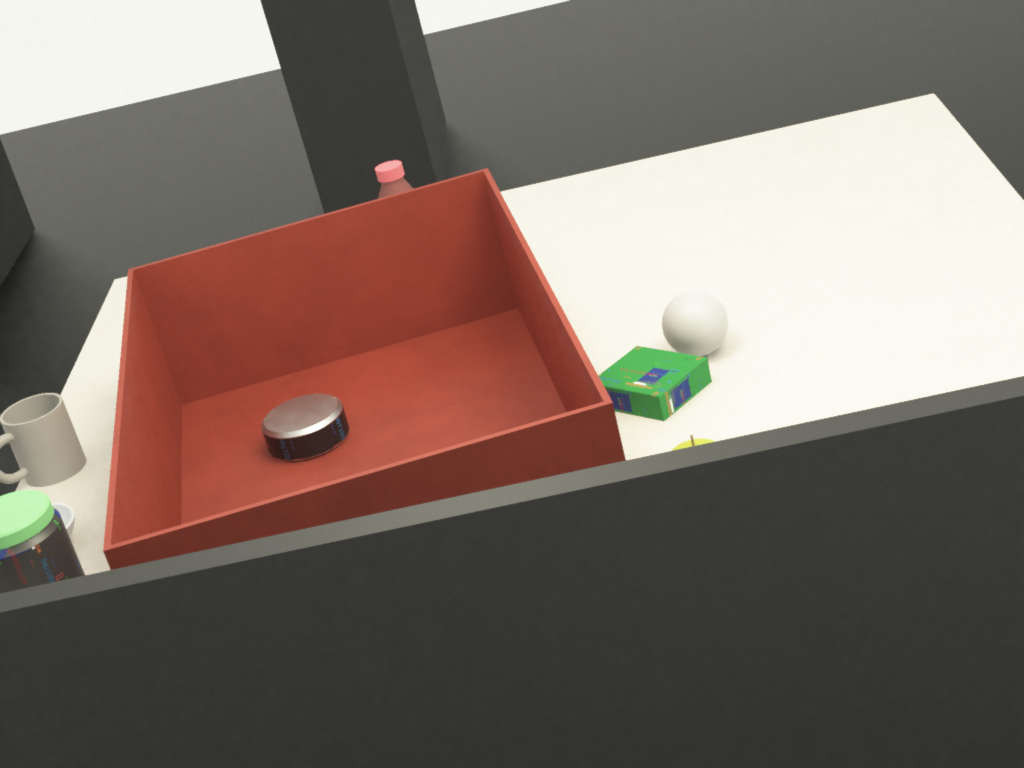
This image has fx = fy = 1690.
Please tell me the depth of the can at pixel [305, 427] as seen from the camera.
=> 1.67m, roughly.
how about the ball at pixel [695, 323], is it farther than 3.2m from the camera
=> no
How far into the scene is point [703, 343], counting from the camera?
=> I'd say 1.66m.
Estimate depth: point [730, 58].
=> 4.85m, roughly.
Depth ordering question: point [245, 514] in front of the box at pixel [654, 381] relative to the camera?
=> yes
